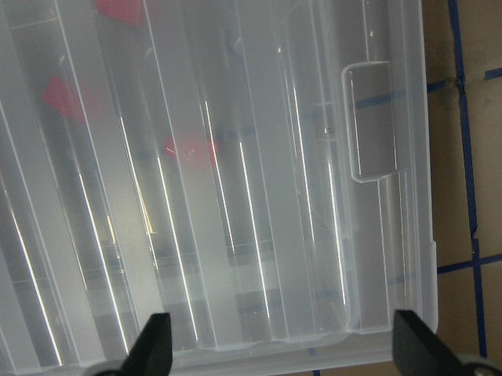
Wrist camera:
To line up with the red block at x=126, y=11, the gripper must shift left.
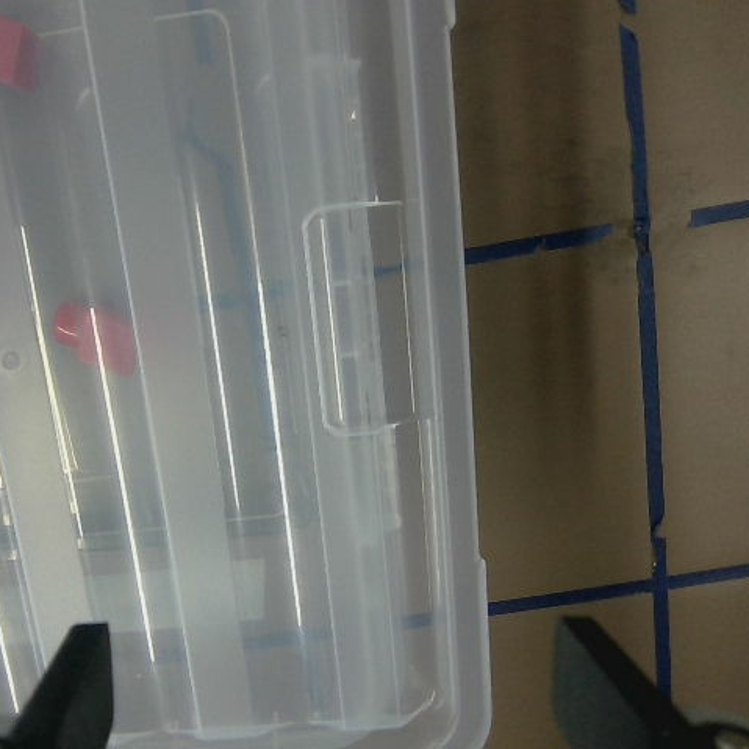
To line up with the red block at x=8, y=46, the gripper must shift left.
